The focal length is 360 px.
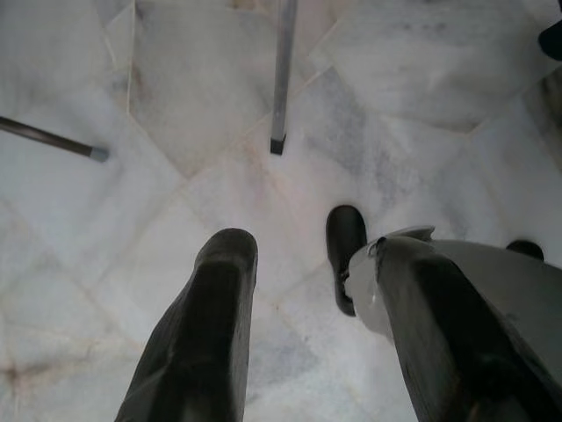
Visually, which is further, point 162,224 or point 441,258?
point 162,224

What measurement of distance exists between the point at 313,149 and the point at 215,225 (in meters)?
0.229

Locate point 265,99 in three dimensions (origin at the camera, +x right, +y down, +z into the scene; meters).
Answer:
(-0.036, -0.204, 0.651)

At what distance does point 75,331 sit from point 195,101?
0.504 metres

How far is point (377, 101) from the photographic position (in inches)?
25.39

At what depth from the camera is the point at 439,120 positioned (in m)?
0.641

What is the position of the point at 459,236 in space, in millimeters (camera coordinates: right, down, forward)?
(315, 46, 645)

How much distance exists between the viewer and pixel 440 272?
2.94 inches

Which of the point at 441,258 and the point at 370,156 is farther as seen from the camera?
the point at 370,156

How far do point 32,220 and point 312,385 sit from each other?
24.53 inches

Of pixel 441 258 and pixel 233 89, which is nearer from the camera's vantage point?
pixel 441 258

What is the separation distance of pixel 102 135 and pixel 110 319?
35.4 centimetres

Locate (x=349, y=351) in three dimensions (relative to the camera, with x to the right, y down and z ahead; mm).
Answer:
(119, 259, 663)

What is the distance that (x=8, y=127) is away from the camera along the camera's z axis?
1.909 ft

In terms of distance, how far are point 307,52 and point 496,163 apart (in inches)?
15.53

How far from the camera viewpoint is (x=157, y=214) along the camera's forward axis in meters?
0.673

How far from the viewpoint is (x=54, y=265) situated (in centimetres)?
69.1

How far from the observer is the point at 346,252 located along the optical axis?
2.008ft

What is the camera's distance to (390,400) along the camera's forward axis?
663 millimetres

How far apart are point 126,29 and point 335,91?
0.407 metres

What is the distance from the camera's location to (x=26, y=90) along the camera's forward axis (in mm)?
679
